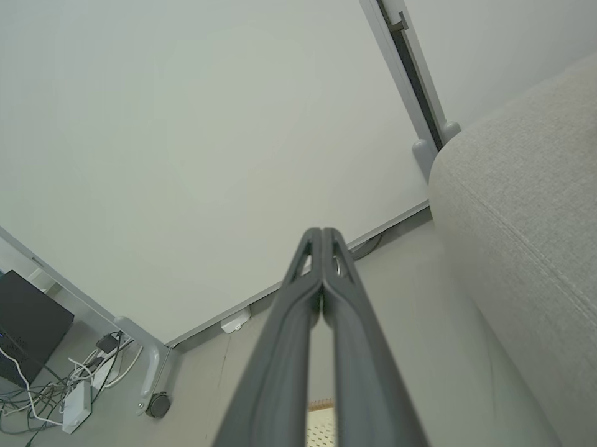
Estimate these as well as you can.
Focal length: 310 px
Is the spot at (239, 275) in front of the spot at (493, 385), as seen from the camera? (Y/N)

N

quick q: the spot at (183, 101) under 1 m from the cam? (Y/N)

Y

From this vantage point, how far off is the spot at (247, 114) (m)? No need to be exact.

0.66

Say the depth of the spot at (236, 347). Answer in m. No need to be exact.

0.91

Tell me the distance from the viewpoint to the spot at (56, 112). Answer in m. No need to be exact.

0.64

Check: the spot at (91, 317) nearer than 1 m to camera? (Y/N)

N

